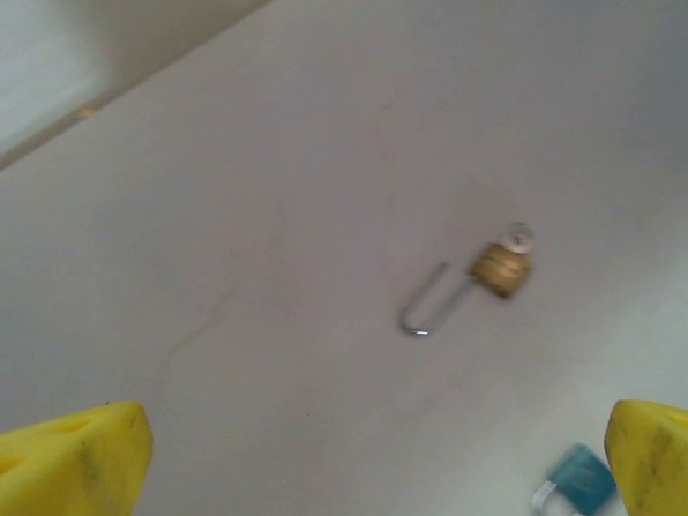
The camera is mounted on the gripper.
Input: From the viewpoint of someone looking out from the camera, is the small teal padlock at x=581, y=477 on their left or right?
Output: right
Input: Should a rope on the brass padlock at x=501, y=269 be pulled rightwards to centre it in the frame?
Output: no
